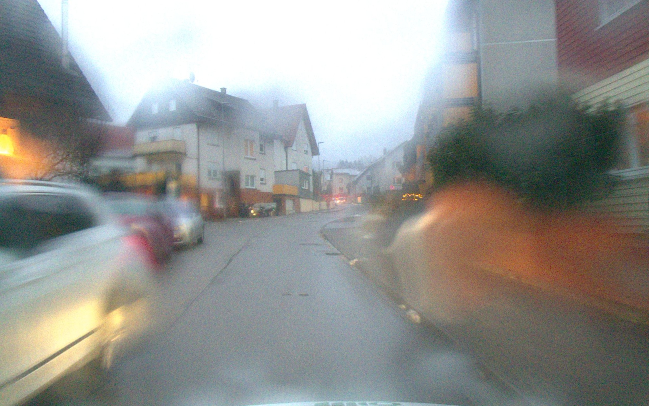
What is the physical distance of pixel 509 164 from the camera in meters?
9.86

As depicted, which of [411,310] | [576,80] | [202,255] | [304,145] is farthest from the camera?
[304,145]

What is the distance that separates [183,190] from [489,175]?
33278 millimetres

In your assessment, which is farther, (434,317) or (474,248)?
(474,248)

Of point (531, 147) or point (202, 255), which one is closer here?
point (531, 147)

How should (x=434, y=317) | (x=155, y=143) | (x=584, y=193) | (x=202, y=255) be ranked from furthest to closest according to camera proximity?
(x=155, y=143) → (x=202, y=255) → (x=584, y=193) → (x=434, y=317)

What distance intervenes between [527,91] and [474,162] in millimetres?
10841

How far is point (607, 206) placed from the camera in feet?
33.5

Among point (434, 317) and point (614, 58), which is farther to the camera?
point (614, 58)

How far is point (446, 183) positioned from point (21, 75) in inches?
541

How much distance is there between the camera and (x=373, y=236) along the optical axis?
21184 mm

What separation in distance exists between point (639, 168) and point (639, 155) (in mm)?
215

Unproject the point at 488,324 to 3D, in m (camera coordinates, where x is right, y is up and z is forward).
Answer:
(1.84, -1.38, 6.33)

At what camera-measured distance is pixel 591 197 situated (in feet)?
28.7

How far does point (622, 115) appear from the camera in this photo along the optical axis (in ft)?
32.3

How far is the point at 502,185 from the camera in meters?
10.4

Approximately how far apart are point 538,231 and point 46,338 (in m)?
7.70

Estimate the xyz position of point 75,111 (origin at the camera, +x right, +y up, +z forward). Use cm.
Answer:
(-847, 281, 1818)

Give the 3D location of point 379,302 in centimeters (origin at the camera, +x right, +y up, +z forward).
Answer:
(75, -150, 831)

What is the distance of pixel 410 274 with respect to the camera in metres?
10.5

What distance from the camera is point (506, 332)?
236 inches

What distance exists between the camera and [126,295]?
185 inches

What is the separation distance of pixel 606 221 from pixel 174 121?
42.4 meters
